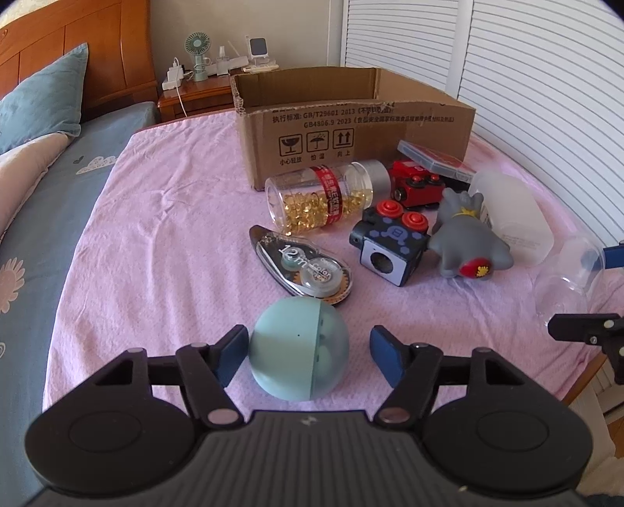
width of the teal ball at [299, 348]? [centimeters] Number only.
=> 4.7
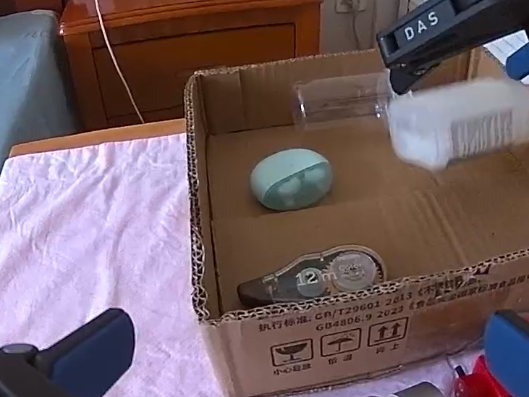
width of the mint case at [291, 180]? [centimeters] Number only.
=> 5.8
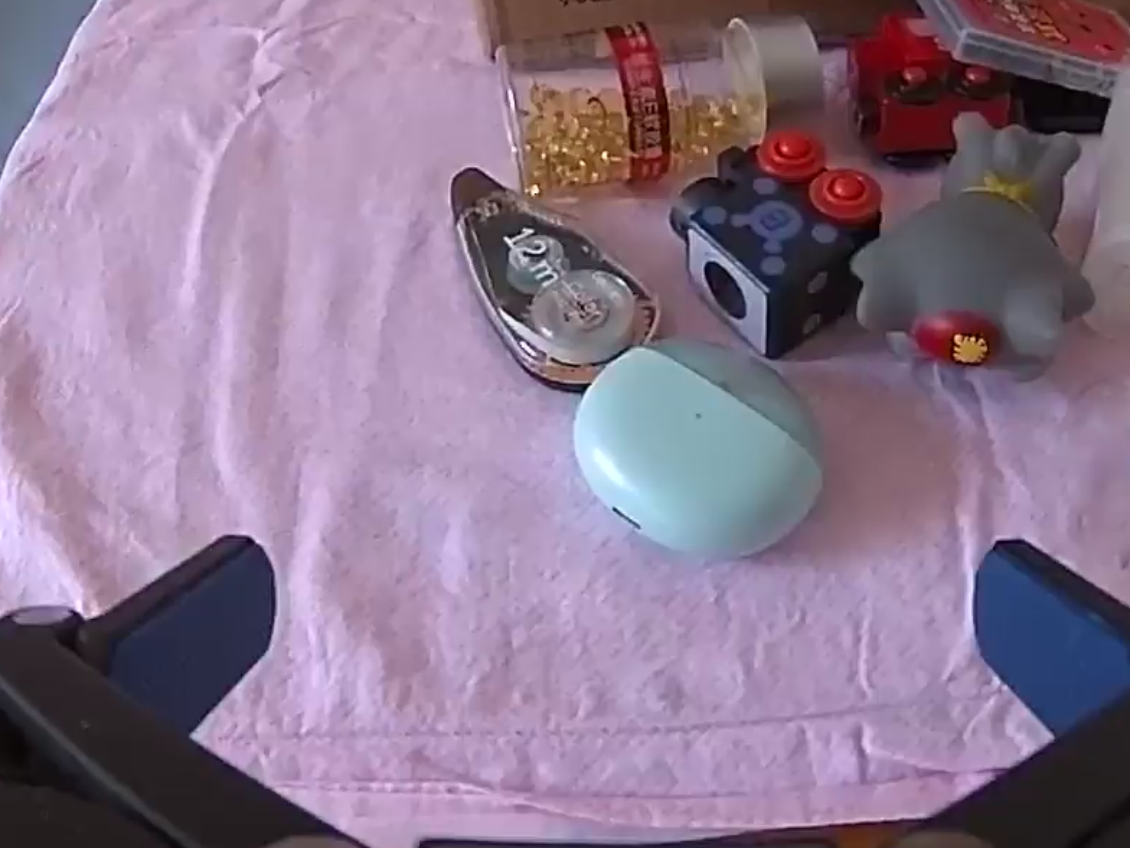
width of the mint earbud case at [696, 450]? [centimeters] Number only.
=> 5.9
